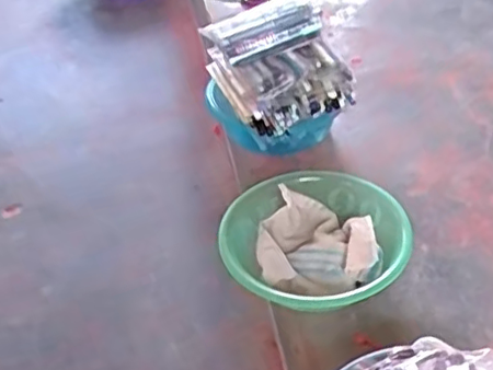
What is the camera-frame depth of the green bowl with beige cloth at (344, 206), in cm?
82.6
